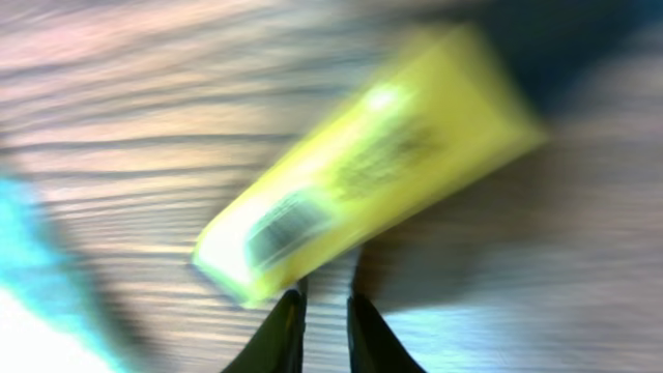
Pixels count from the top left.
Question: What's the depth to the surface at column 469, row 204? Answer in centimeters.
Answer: about 7.9 centimetres

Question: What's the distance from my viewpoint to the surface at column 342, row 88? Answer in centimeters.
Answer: about 7.6 centimetres

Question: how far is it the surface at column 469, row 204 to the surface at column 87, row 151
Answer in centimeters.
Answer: about 11.0 centimetres

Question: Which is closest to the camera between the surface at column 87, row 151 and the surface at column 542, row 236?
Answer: the surface at column 542, row 236

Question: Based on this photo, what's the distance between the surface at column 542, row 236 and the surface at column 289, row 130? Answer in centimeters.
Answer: about 6.5 centimetres

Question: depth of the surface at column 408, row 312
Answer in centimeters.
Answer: about 9.6 centimetres

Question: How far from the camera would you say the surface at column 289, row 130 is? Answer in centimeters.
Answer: about 8.3 centimetres

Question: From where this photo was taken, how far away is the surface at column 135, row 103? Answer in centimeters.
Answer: about 9.1 centimetres

